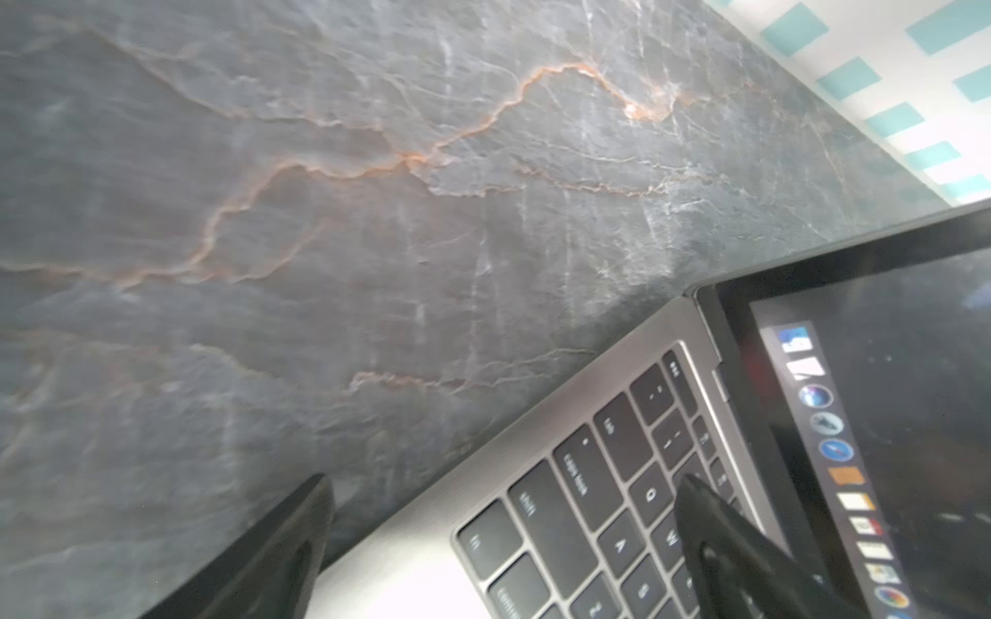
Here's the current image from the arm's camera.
Question: Determine the lateral and vertical displacement of the end effector required to align it with the laptop in the gripper's frame.
Answer: Right by 110mm and up by 5mm

Question: Along the approach vector, what's the offset from the TCP to the laptop?
Answer: About 37mm

